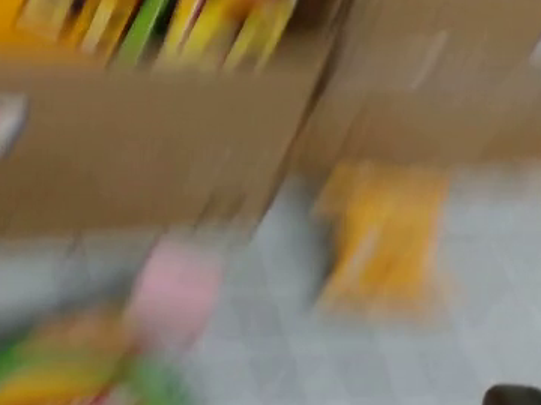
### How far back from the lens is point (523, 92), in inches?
22.1 in.

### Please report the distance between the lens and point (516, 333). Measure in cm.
About 60.4 cm.

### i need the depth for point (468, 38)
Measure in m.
Depth: 0.514 m.

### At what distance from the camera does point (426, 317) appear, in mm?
Roughly 593 mm.

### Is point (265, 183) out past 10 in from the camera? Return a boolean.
true

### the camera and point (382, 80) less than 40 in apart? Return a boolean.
true

